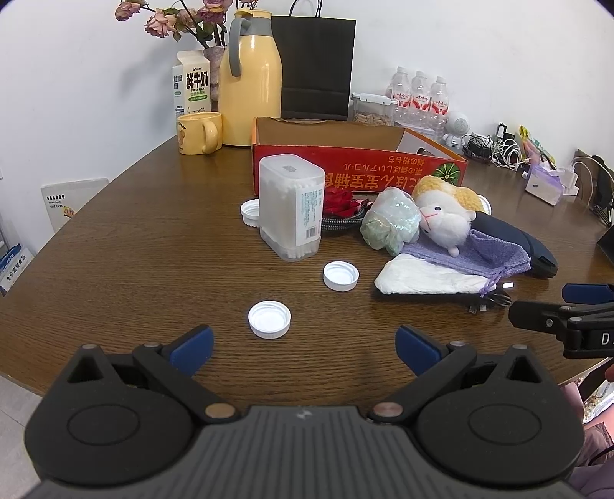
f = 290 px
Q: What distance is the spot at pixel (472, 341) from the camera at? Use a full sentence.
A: Seen from the camera, the spot at pixel (472, 341) lies at a depth of 20 centimetres.
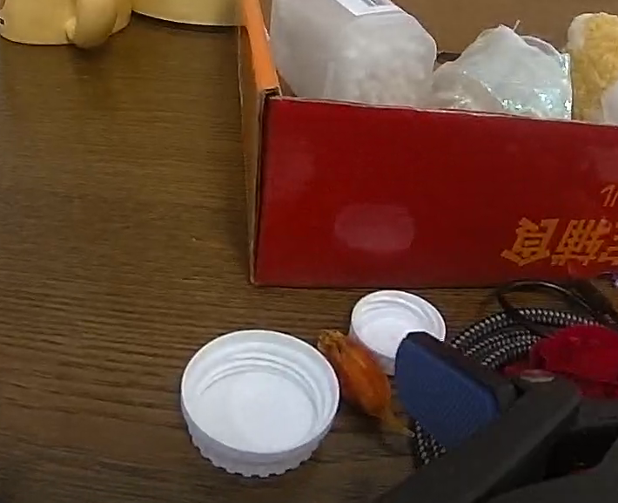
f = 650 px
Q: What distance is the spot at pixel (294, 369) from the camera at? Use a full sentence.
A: Seen from the camera, the spot at pixel (294, 369) lies at a depth of 17 centimetres.
